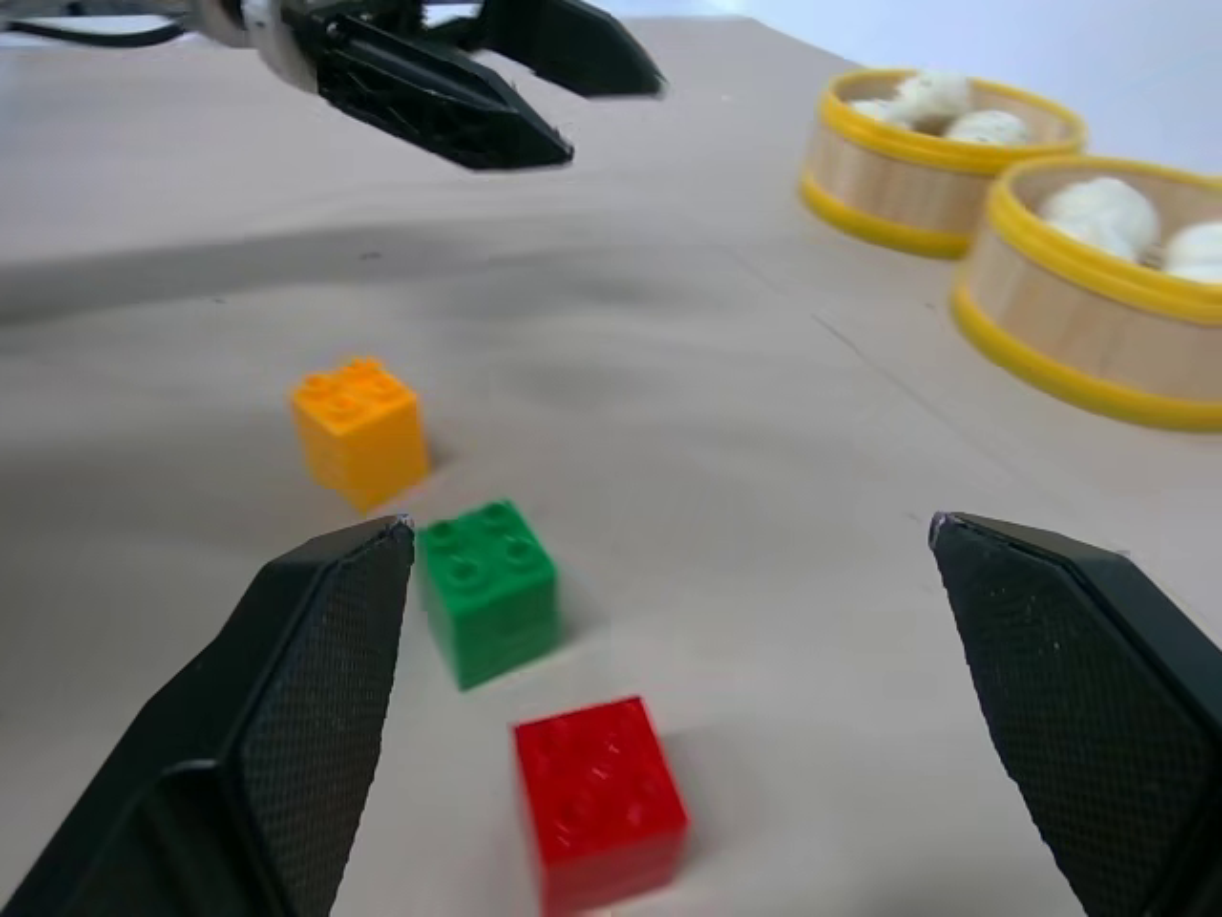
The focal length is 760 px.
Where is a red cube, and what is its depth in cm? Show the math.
Location: (598, 799)
Edge pixels: (527, 824), (677, 787)
Size in pixels = √((677 - 527)² + (824 - 787)²) = 154 px
Actual size ≈ 3.1 cm
Depth = focal length × actual size / size in pixels = 760 × 3.1 / 154 = 15.3 cm
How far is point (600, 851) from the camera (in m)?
0.146
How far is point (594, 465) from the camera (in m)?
0.273
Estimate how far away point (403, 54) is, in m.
0.221
